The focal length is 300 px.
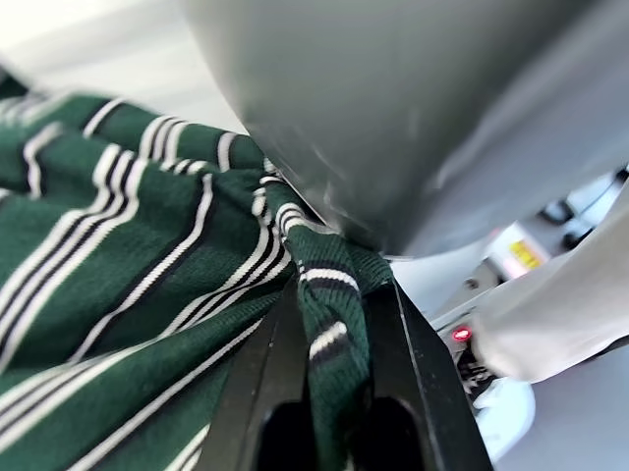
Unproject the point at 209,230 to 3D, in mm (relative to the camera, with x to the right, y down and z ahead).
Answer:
(-36, -7, 94)

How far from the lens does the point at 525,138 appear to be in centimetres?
6.3

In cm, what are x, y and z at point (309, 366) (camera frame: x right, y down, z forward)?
(-0.3, 2.2, 5.7)

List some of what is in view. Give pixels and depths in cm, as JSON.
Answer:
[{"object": "cloth", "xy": [119, 255], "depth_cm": 8.5}]

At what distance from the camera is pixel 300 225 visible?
0.255 ft

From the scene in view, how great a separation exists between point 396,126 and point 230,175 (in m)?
0.061

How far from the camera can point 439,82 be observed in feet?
0.176

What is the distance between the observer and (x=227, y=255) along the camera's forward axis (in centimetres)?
9.1

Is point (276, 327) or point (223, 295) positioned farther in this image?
point (223, 295)

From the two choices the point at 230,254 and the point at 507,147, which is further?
the point at 230,254

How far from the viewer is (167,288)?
8.5 centimetres

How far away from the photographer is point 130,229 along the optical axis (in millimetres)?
88

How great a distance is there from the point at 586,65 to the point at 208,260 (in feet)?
0.311

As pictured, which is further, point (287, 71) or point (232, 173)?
point (232, 173)

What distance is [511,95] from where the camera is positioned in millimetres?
52

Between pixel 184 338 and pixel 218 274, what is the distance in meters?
0.020

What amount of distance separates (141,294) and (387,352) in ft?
0.225

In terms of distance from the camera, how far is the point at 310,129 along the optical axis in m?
0.076
